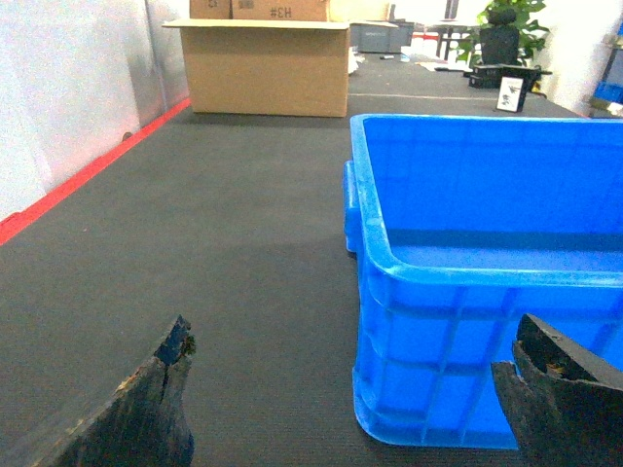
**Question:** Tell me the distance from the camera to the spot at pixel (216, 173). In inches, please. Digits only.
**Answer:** 31.0

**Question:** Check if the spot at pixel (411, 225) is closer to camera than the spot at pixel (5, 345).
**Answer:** No.

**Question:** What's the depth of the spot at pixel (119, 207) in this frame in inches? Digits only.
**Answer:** 25.8

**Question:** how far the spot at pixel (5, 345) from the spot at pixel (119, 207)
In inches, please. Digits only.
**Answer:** 12.4

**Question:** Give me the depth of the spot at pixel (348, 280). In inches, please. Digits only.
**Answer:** 19.1

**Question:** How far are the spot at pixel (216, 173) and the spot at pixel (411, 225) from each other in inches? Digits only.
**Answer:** 16.6

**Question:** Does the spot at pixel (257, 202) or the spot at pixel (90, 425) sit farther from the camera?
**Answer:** spot at pixel (257, 202)

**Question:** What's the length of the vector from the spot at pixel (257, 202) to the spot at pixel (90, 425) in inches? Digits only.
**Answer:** 24.5

